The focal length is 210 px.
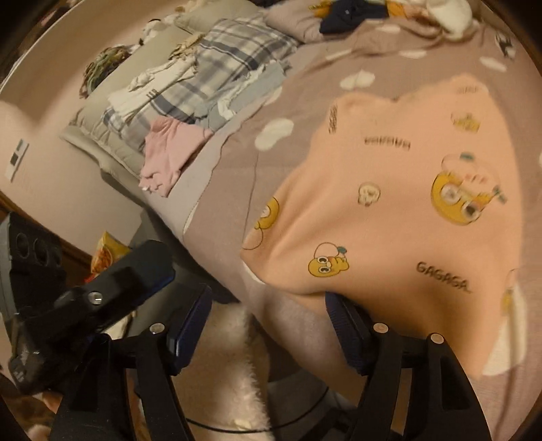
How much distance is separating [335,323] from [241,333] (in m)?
0.15

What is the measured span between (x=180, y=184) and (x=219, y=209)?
0.17 m

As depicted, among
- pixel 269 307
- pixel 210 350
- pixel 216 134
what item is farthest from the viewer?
pixel 216 134

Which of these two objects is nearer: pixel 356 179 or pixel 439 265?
pixel 439 265

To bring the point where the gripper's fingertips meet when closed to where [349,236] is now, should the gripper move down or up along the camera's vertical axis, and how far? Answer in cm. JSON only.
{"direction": "up", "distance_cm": 3.5}

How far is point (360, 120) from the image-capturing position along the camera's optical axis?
12.8 cm

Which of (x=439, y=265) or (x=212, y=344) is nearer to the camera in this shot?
(x=439, y=265)

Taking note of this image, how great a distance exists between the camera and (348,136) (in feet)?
0.40

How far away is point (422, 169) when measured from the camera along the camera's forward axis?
3.42 inches

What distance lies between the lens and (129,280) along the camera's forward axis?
6.7 cm

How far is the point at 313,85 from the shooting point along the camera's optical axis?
0.30 meters

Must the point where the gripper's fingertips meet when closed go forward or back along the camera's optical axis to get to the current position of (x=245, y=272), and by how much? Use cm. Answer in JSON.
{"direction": "forward", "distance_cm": 5.9}

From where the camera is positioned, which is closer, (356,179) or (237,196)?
(356,179)

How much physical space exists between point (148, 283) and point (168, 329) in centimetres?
2.1

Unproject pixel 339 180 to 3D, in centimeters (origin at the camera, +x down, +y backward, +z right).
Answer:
(-3.1, -11.5, 4.1)

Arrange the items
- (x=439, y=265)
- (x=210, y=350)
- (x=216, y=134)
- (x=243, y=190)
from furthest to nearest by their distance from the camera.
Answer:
(x=216, y=134)
(x=243, y=190)
(x=210, y=350)
(x=439, y=265)

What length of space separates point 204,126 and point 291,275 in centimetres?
45.3

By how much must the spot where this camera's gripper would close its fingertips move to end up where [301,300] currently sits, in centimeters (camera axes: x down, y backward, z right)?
(0.9, -0.7, 2.0)

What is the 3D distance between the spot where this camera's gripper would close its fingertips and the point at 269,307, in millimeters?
40

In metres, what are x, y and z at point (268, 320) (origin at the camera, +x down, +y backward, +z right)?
(0.072, -0.162, -0.002)

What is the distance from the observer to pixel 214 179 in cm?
29.6

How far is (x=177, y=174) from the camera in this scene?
382 millimetres

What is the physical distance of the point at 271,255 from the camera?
5.38 inches

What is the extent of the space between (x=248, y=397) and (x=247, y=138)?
0.35 meters

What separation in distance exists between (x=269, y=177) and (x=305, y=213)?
0.12 metres

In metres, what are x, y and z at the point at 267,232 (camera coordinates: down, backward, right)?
(0.000, -0.134, -0.002)

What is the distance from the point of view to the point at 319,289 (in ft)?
0.38
